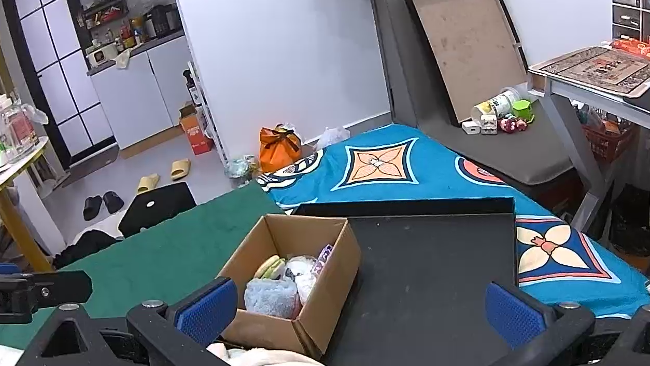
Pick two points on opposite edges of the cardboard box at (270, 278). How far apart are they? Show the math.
Actual size: about 18.2 cm
Edges: (220, 271), (349, 291)
Apparent size = sqrt((349 - 220)^2 + (291 - 271)^2) = 131 px
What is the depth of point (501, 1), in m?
1.063
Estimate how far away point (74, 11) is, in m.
2.240
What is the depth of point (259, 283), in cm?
48.6
